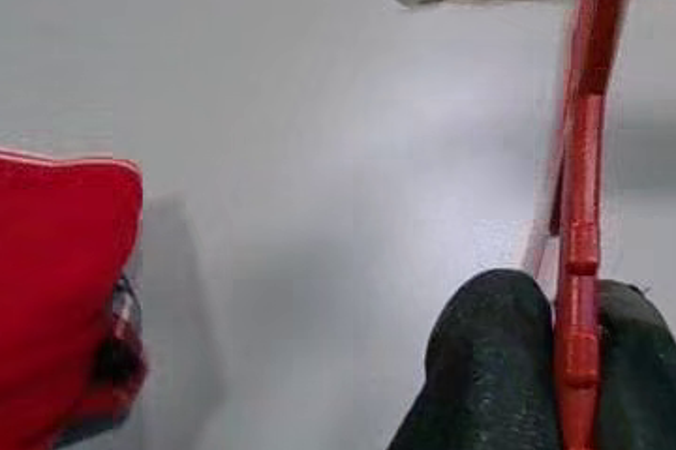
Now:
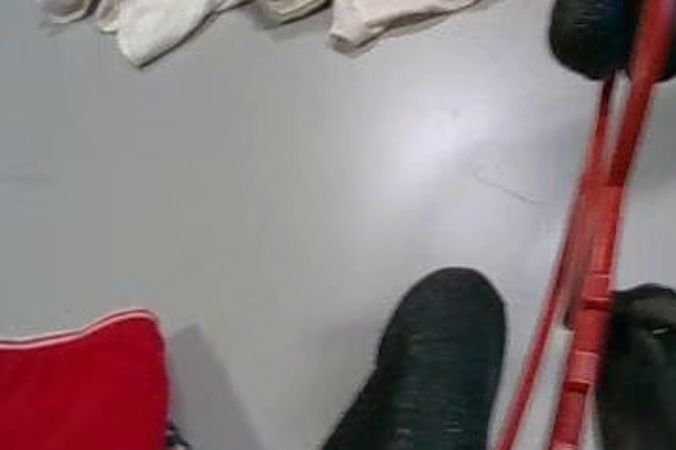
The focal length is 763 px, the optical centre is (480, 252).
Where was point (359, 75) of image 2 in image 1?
[414, 30]
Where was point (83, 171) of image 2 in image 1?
[110, 34]
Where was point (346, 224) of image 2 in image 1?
[362, 149]
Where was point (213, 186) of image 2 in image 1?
[237, 81]
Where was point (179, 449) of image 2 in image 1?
[126, 297]
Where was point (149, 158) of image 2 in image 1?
[180, 40]
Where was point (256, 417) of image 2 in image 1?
[214, 298]
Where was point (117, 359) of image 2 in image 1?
[91, 192]
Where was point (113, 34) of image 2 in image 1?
out of view
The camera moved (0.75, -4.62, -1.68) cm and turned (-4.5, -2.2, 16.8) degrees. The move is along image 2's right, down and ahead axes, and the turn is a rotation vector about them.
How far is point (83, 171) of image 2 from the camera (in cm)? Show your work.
In image 1: (110, 34)
Lens distortion: small
With the camera's turn undone = (110, 34) rotated by (4.5, 2.2, -16.8) degrees = (83, 87)
Parallax in y = 87 - 171 = -84 px
Pixels from centre = 87 - 252 = -165 px
Depth = (focal length * move down - pixels from centre * move ahead) / parallax = (763 * (-4.62) - (-165) * (-1.68)) / (-84) = (-3525.06 - 277.2) / (-84) = -3802.26 / (-84) = 45.3 cm
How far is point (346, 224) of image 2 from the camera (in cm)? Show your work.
In image 1: (362, 149)
Lens distortion: small
With the camera's turn undone = (362, 149) rotated by (4.5, 2.2, -16.8) degrees = (357, 124)
Parallax in y = 124 - 224 = -100 px
Pixels from centre = 124 - 252 = -128 px
Depth = (focal length * move down - pixels from centre * move ahead) / parallax = (763 * (-4.62) - (-128) * (-1.68)) / (-100) = (-3525.06 - 215.04) / (-100) = -3740.1 / (-100) = 37.4 cm
